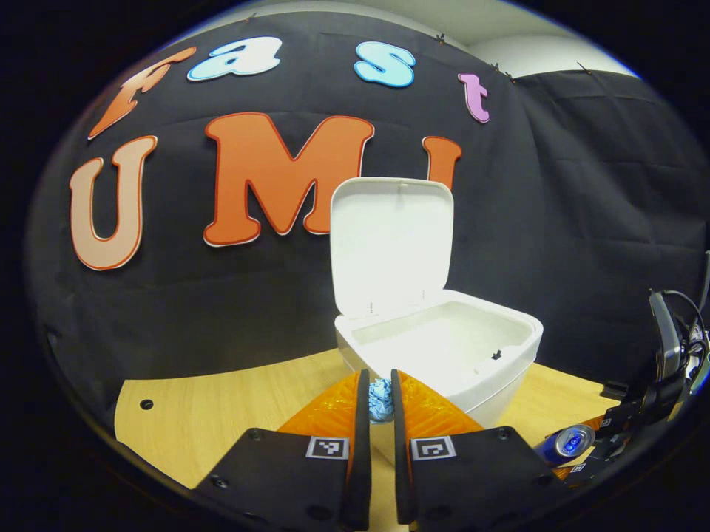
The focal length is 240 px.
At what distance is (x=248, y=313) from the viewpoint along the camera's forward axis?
0.484 meters

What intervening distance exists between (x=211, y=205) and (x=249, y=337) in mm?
342

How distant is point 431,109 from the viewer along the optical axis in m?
0.545

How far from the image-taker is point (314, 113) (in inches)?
16.05

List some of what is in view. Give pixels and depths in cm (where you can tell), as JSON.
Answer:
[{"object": "open bin", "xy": [449, 351]}, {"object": "crumpled paper", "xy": [379, 399], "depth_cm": 11.5}]

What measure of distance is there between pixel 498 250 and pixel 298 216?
0.692m

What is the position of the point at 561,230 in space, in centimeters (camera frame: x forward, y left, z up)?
(59.2, -72.3, 15.1)

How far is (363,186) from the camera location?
10.85 inches

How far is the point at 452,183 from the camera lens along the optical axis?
64.4 cm

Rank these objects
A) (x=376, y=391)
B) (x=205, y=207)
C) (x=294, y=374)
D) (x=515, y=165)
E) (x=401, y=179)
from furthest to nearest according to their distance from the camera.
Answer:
(x=515, y=165)
(x=294, y=374)
(x=205, y=207)
(x=401, y=179)
(x=376, y=391)

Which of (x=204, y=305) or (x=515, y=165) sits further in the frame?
(x=515, y=165)

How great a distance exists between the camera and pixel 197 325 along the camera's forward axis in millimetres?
429

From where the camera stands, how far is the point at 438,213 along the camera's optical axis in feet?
1.064

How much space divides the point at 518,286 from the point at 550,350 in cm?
31.8

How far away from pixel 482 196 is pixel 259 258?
741mm

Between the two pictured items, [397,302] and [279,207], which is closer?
[397,302]

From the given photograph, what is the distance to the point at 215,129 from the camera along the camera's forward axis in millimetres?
322

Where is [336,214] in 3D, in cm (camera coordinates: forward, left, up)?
(27.5, 2.3, 6.9)
